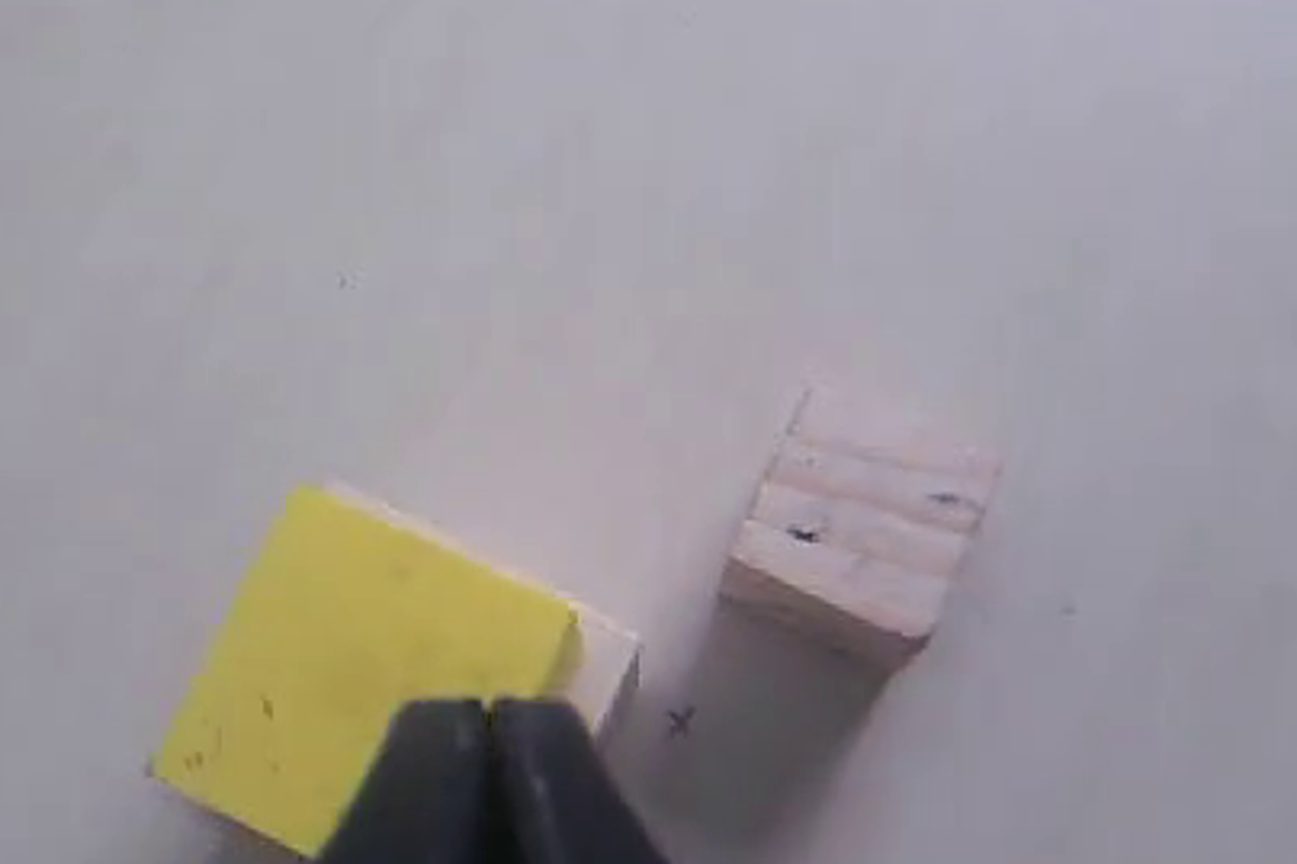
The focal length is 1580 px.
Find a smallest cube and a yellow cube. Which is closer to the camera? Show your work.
Smallest cube: pixel (865, 515), depth ≈ 38.0 cm
Yellow cube: pixel (357, 621), depth ≈ 28.9 cm
Comparison: 28.9 < 38.0
Closer: yellow cube
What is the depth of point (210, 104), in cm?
48.4
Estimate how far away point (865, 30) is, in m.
0.473
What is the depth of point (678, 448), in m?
0.439
